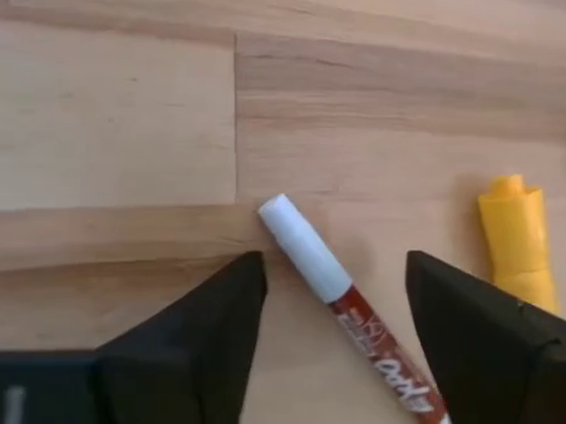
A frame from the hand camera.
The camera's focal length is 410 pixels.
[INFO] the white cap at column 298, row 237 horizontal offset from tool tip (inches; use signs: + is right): -0.4
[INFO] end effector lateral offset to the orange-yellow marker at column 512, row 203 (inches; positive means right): +1.7
